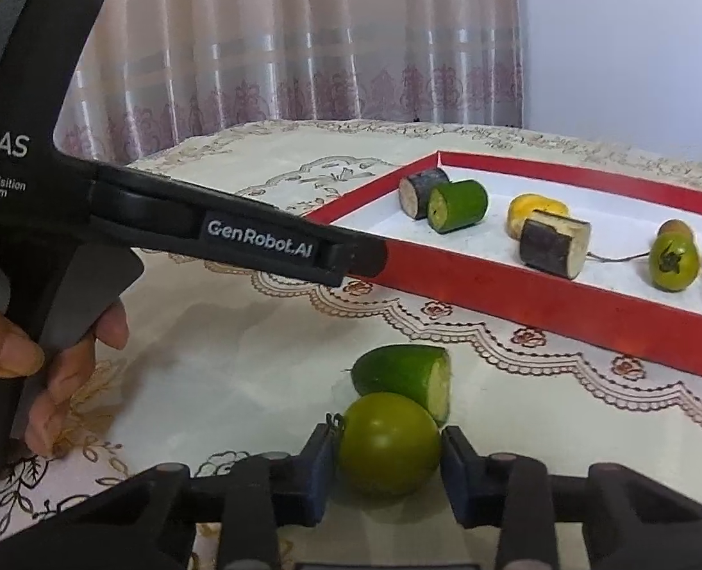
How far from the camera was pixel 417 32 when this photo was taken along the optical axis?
114.1 cm

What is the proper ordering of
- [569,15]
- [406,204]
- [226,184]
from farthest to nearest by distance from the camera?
1. [569,15]
2. [226,184]
3. [406,204]

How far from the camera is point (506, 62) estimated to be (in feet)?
4.172

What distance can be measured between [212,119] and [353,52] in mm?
369

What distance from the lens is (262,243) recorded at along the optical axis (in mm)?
151

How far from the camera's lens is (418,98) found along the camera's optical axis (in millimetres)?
1240

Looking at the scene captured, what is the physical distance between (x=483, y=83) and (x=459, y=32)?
17.8 cm

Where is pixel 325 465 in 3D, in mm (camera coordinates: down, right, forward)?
(43, -6, 108)

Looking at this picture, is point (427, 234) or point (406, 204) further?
point (406, 204)

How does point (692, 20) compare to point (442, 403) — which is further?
point (692, 20)

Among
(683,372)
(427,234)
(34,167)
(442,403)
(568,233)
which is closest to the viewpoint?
(34,167)

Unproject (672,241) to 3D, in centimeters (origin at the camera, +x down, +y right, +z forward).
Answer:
(-2.9, 18.5, 23.0)

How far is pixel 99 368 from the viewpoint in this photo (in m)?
0.237

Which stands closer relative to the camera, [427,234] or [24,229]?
[24,229]

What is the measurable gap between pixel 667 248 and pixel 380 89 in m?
1.014

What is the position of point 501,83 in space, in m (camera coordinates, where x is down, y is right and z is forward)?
(-0.617, 0.442, 1.306)

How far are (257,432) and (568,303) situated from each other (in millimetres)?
151

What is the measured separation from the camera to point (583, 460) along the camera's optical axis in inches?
6.07

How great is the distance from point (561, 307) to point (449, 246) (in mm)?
116

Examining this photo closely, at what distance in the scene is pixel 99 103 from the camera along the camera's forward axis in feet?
2.811

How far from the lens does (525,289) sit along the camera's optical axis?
21.9cm

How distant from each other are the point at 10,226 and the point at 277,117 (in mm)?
1014

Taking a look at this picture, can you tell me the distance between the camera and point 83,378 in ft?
0.545
